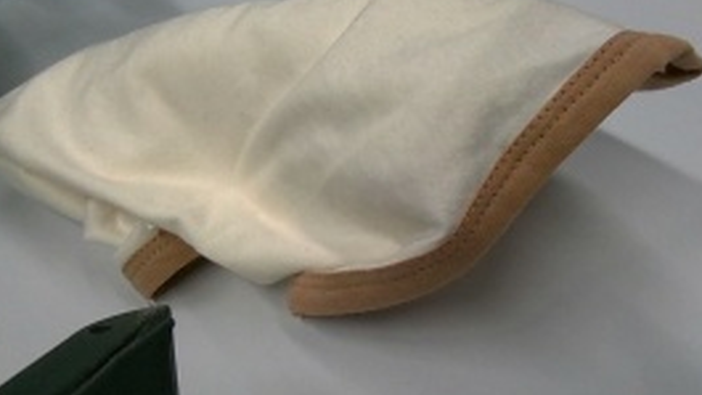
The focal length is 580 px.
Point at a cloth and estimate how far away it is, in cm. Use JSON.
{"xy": [329, 149], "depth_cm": 14.3}
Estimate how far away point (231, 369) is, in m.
0.16
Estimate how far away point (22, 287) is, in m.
0.19
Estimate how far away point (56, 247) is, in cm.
19.7
